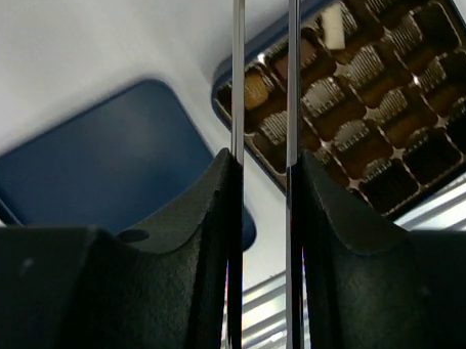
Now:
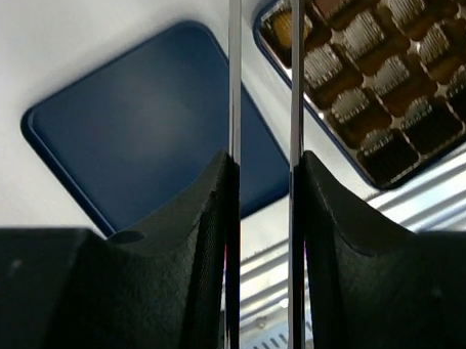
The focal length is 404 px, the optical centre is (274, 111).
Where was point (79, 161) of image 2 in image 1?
[37, 216]
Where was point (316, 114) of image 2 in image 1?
[274, 176]
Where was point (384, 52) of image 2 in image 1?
[342, 115]
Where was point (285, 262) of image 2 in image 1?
[248, 312]
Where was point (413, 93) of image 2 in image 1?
[370, 154]
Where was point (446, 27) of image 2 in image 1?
[403, 89]
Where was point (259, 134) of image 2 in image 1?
hidden
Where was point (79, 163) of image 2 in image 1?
[37, 218]
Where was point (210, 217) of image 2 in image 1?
on the gripper
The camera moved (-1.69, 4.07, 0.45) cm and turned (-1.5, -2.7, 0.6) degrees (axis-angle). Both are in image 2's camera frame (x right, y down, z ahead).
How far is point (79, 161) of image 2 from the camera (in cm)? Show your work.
Same point in image 1: (37, 216)
Lens distortion: small
Without the rotation = (37, 216) rotated by (1.5, 2.7, -0.6) degrees = (64, 205)
Shift in y = 205 - 161 = 44 px
Pixels from centre = 205 - 111 = 94 px
Depth = (focal length * move down - pixels from centre * move ahead) / shift = (404 * 4.07 - 94 * 0.45) / 44 = (1644.28 - 42.3) / 44 = 1601.98 / 44 = 36.4 cm
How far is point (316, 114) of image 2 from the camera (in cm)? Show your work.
Same point in image 1: (274, 176)
Lens distortion: small
Without the rotation = (274, 176) rotated by (1.5, 2.7, -0.6) degrees = (294, 165)
Shift in y = 165 - 114 = 51 px
Pixels from centre = 165 - 111 = 54 px
Depth = (focal length * move down - pixels from centre * move ahead) / shift = (404 * 4.07 - 54 * 0.45) / 51 = (1644.28 - 24.3) / 51 = 1619.98 / 51 = 31.8 cm
